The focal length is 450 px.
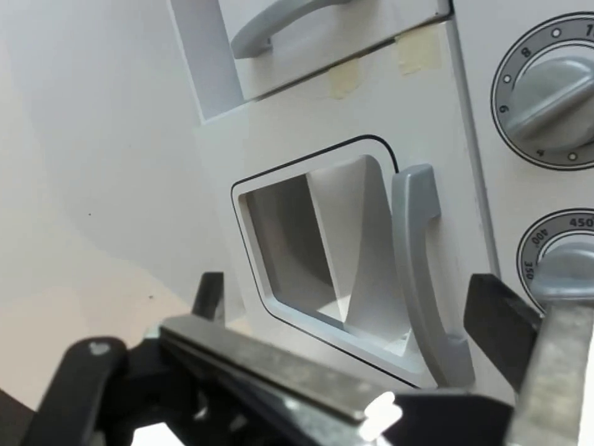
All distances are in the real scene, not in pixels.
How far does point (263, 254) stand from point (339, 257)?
0.107 m

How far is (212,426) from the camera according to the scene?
0.316 feet

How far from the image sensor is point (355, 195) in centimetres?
34.9

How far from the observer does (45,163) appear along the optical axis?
40.7 cm

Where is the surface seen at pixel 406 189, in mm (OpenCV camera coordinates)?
(54, -17, 233)

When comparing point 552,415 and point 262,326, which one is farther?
point 262,326

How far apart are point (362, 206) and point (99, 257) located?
0.897ft

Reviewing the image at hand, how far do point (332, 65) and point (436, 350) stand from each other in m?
0.172

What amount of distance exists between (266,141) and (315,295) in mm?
181

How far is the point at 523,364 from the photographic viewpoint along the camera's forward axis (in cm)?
13.2

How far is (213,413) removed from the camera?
0.307 ft

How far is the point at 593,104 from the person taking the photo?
17.4 centimetres

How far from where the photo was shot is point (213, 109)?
43.7 centimetres

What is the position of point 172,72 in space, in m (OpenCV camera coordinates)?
(-0.130, -0.158, 0.467)

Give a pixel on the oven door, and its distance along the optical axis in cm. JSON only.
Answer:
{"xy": [415, 248], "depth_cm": 23.6}

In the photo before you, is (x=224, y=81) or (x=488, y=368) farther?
(x=224, y=81)

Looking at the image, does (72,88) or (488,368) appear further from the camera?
(72,88)

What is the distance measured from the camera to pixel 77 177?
426 millimetres
